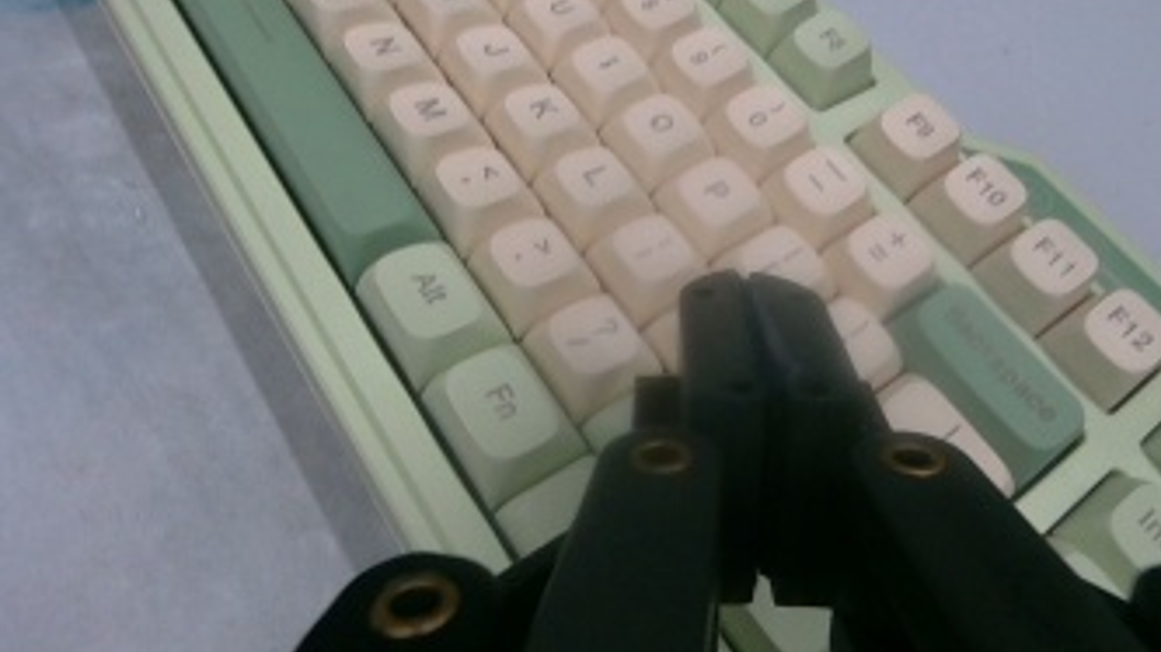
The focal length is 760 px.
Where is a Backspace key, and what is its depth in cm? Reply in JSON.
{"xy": [998, 381], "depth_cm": 13.2}
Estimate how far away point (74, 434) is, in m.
0.13
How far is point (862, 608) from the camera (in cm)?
7.3
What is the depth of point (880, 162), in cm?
15.7
